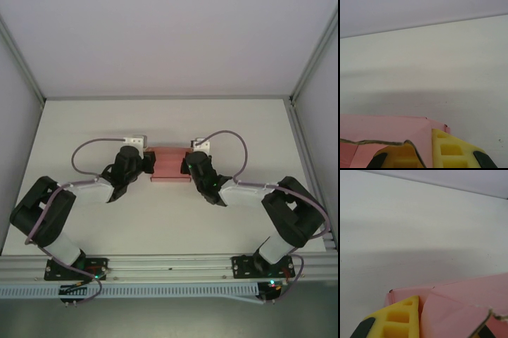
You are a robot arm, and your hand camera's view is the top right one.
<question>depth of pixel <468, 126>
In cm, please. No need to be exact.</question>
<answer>20 centimetres</answer>
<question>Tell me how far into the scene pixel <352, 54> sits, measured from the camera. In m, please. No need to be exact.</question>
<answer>0.39 metres</answer>
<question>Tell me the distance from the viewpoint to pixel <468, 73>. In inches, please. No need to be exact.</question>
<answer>10 inches</answer>
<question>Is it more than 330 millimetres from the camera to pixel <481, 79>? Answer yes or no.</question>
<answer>No</answer>
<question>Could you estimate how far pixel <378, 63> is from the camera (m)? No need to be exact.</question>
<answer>0.34 metres</answer>
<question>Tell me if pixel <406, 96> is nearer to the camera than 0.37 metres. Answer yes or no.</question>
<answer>Yes</answer>
